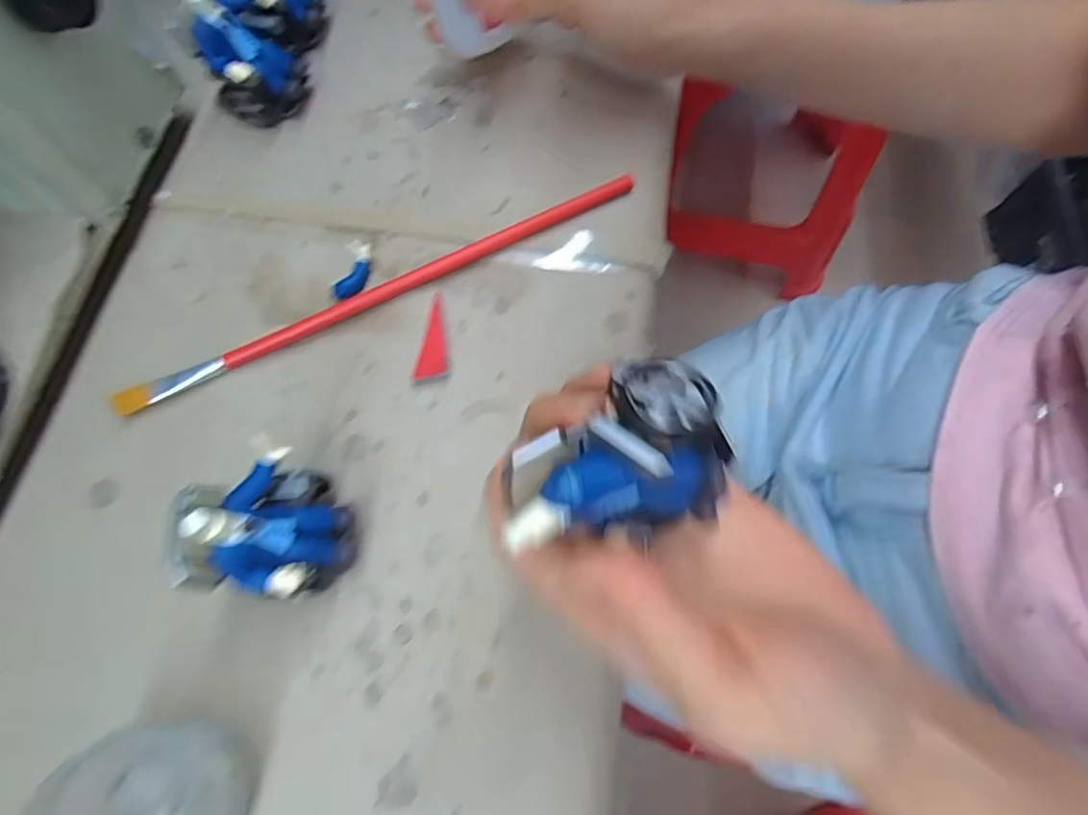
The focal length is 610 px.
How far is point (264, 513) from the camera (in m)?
0.202
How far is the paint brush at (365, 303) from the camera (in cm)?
28.8
